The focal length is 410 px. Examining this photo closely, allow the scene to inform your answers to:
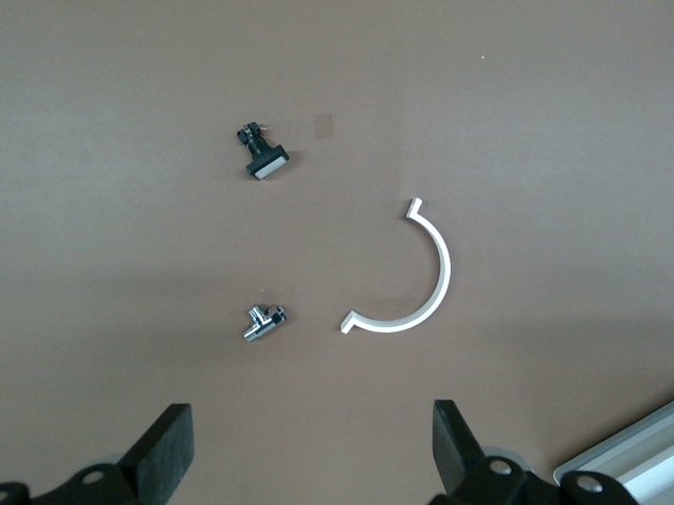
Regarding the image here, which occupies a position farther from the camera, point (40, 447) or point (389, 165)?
point (40, 447)

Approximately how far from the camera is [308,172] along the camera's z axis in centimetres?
51.4

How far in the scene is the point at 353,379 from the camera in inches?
21.66

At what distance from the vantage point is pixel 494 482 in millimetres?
99

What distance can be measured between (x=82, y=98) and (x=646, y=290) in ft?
2.520

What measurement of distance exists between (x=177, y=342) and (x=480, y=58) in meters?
0.532

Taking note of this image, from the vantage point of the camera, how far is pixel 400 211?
1.716 ft

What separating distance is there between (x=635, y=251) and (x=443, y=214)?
26.3 cm

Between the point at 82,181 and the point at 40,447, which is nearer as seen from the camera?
the point at 82,181

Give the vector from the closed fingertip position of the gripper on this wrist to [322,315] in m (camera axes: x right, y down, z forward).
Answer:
(-0.013, 0.014, 0.374)

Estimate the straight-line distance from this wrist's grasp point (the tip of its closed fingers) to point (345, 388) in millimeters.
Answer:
405

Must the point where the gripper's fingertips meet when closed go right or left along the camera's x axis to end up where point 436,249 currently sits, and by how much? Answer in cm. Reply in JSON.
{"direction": "right", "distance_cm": 13.5}

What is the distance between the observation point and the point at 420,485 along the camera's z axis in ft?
1.881

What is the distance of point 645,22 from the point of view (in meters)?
0.499

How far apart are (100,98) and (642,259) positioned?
726mm

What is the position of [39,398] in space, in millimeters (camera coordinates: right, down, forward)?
(-405, 190, 545)

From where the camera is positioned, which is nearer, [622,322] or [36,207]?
[36,207]

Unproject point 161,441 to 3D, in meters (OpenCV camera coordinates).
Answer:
(-0.054, 0.056, 0.124)

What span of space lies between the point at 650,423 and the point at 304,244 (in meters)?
0.528

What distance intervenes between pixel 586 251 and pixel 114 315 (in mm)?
627

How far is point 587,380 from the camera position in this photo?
21.94 inches

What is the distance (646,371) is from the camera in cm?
55.7

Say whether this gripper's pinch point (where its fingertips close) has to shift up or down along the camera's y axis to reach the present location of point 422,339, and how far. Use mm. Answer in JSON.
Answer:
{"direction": "down", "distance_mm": 48}

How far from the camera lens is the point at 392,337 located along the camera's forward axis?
1.784 feet

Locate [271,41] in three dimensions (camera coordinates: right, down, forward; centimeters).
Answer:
(-8.4, -26.3, 49.4)
